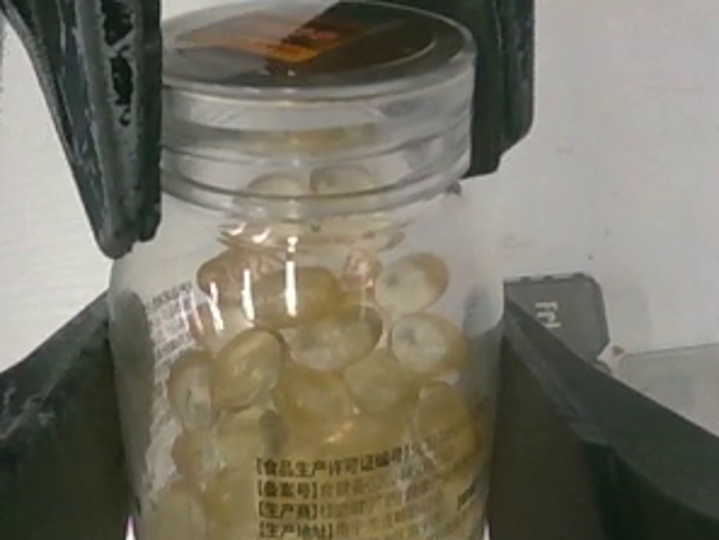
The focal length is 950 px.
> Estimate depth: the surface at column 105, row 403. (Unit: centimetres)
approximately 11.6 cm
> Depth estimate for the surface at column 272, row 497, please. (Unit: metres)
approximately 0.109 m
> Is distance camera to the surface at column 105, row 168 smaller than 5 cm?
no
